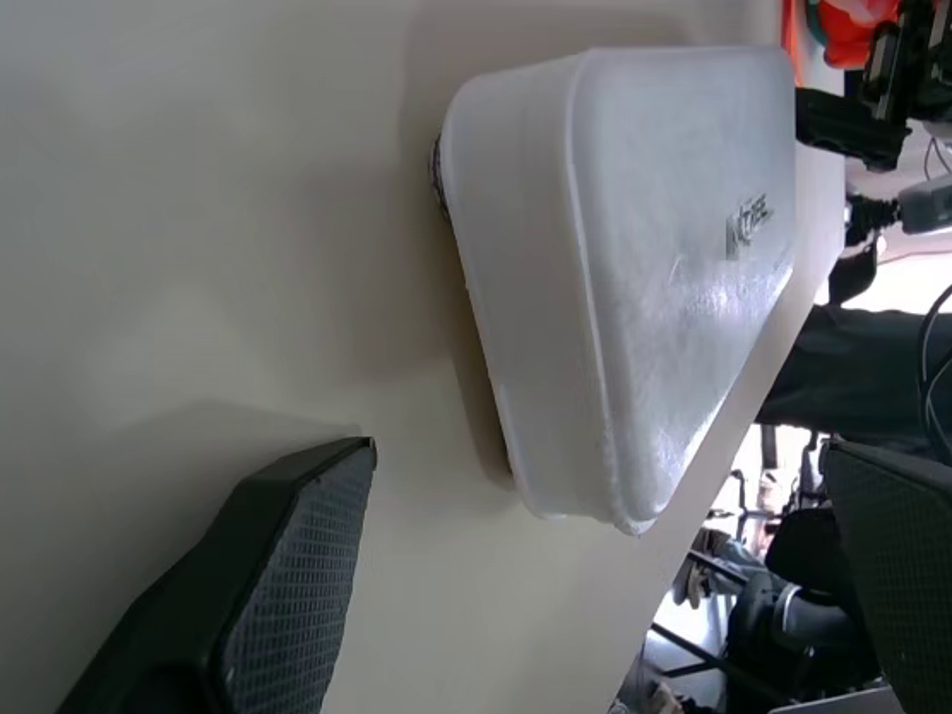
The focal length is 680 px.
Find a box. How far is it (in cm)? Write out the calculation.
Position in the image: (634, 257)
Opposite edges: (615, 48), (623, 529)
Apparent size = sqrt((623 - 615)**2 + (529 - 48)**2) = 481 px
True size ~ 7.9 cm
Depth = focal length * true size / apparent size = 680 * 7.9 / 481 = 11.2 cm
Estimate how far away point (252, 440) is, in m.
0.092
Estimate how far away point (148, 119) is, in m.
0.076
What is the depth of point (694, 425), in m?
0.142
